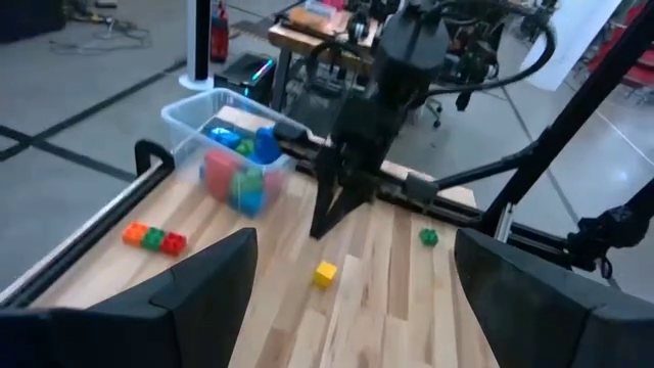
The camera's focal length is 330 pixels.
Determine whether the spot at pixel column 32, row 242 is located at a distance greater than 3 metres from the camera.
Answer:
no
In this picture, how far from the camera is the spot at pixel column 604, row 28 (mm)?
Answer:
about 4839 millimetres
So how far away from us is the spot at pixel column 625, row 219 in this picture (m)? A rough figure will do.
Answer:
about 0.69 metres
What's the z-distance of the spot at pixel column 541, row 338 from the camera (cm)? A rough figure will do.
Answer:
about 7 centimetres
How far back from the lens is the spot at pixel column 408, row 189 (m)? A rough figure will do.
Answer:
about 0.34 metres
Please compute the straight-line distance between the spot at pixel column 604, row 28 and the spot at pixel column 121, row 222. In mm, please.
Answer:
about 6601 millimetres
